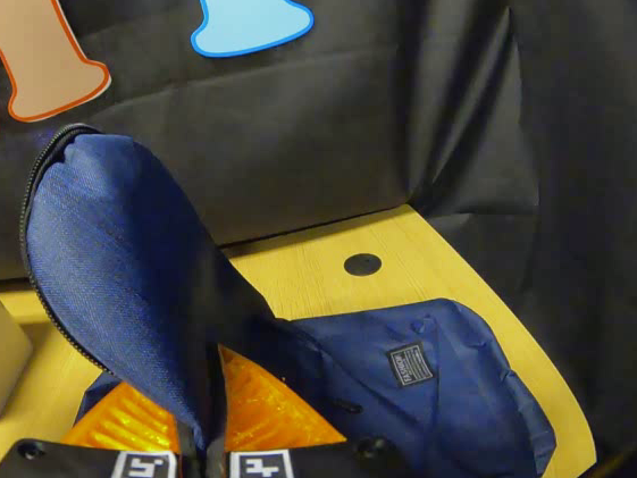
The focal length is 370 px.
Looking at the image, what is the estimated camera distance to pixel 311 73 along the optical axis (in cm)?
53.2

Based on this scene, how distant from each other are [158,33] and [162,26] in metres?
0.013

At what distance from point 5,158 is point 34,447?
1.856ft

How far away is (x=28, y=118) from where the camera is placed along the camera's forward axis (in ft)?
1.271

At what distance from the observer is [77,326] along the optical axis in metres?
0.086

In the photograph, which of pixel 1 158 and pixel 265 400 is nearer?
pixel 265 400

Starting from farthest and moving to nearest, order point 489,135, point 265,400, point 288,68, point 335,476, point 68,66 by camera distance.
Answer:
point 489,135 → point 288,68 → point 68,66 → point 265,400 → point 335,476

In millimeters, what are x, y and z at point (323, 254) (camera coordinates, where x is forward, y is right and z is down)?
(639, 9, 29)

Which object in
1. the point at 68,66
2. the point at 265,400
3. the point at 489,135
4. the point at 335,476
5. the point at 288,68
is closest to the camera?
the point at 335,476

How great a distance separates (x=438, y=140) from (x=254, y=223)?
39.8cm

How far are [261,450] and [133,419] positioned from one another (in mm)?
37

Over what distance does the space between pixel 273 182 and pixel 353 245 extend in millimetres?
186

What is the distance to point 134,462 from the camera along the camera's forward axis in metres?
0.062

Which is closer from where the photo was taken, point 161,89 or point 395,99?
point 161,89

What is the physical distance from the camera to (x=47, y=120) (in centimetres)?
40.3

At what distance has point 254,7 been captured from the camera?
445 millimetres

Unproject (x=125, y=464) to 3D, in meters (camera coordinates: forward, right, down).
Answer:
(0.061, -0.037, 0.059)

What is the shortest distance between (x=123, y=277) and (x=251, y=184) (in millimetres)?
518

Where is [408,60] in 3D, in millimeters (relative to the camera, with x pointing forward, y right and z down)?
(588, 184, -344)

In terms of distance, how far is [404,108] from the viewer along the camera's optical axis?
631 millimetres

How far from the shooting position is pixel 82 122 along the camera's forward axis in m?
0.431

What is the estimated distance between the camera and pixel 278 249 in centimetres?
66.2

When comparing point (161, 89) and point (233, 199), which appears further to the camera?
point (233, 199)
